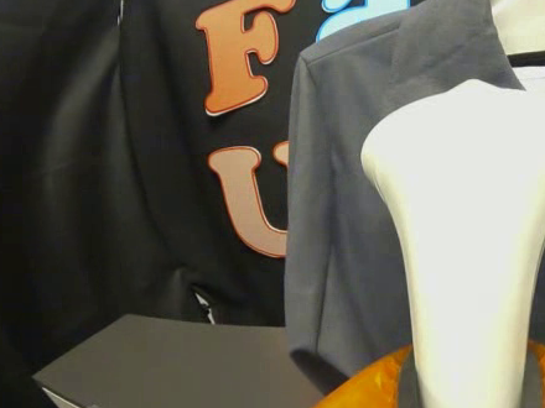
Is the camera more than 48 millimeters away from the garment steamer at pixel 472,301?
yes

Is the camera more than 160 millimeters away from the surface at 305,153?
yes

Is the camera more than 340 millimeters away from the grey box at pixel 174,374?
yes

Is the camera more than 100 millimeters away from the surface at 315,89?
yes

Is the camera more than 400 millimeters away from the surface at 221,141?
yes

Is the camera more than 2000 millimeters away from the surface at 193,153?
no

